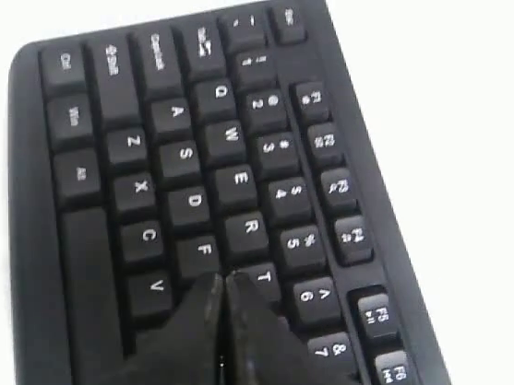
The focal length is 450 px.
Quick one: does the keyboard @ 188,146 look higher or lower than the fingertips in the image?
The keyboard @ 188,146 is higher in the image.

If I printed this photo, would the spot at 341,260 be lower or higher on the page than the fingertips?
In the photo, the spot at 341,260 appears higher than the fingertips.

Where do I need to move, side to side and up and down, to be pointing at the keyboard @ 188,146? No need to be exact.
Needs 12 mm to the left and 33 mm up to point at the keyboard @ 188,146.

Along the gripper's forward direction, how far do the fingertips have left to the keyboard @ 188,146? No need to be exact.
Still 71 mm.

